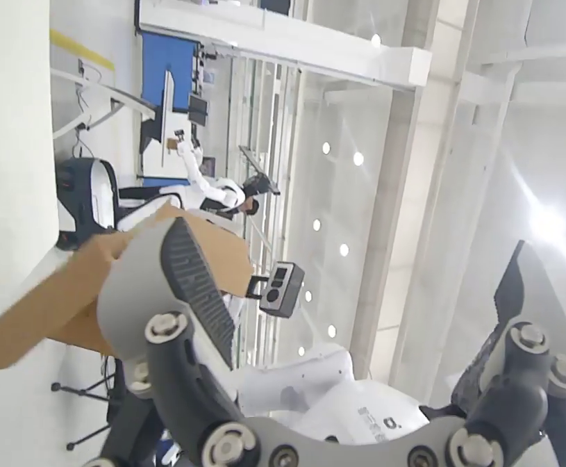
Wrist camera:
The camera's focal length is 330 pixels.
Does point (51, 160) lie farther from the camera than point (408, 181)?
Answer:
no
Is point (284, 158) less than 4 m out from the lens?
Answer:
no
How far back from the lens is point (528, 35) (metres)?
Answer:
3.72 m
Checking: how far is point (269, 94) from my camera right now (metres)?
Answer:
7.08 m
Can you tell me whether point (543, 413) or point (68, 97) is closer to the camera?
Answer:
point (543, 413)
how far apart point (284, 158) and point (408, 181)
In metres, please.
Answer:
3.06 m
